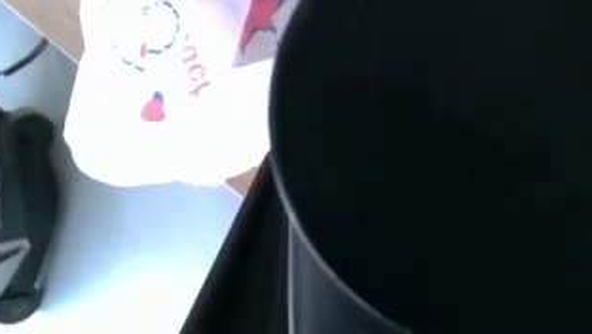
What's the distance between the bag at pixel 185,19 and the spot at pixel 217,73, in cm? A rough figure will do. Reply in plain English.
Taking depth into account, the bag at pixel 185,19 and the spot at pixel 217,73 are 4 cm apart.
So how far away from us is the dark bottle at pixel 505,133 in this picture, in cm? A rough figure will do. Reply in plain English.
Along the camera's viewing axis, the dark bottle at pixel 505,133 is 5 cm out.
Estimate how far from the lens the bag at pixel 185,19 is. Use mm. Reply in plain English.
The bag at pixel 185,19 is at a depth of 367 mm.
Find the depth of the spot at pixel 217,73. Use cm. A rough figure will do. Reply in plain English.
In this image, the depth of the spot at pixel 217,73 is roughly 39 cm.
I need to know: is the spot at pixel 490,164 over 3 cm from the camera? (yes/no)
yes
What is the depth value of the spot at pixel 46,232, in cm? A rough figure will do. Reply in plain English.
The z-distance from the camera to the spot at pixel 46,232 is 184 cm.
